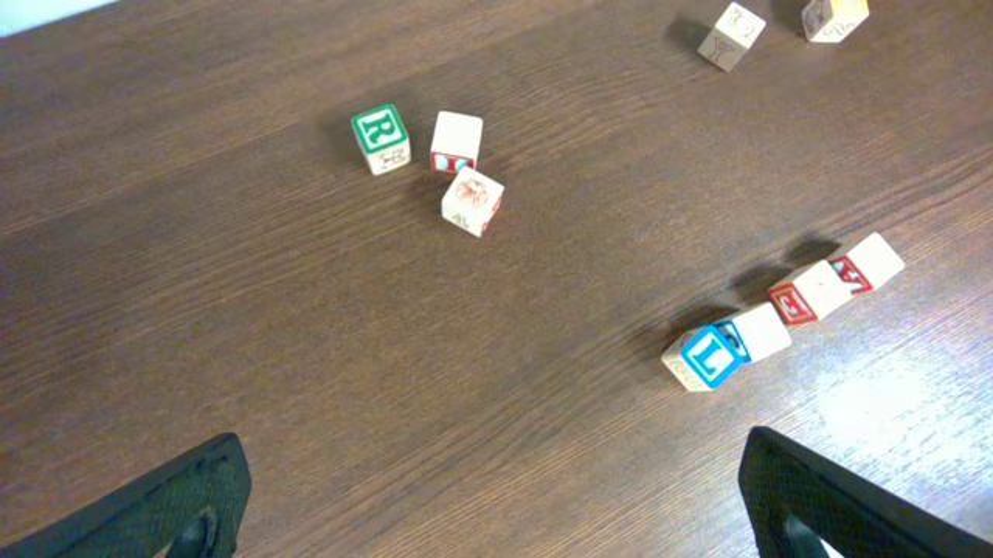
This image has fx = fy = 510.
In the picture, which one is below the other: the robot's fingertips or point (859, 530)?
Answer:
In the picture, point (859, 530) is below the robot's fingertips.
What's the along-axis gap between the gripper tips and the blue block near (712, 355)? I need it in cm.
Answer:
Along where the gripper points, the separation between its tips and the blue block near (712, 355) is 18.8 cm.
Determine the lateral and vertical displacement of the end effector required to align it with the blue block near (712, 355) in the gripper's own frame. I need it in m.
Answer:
To line the gripper up with the blue block near (712, 355) in its own frame, it should move 0.133 m right and 0.107 m down.
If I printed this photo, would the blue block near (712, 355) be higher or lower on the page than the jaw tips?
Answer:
In the photo, the blue block near (712, 355) appears higher than the jaw tips.
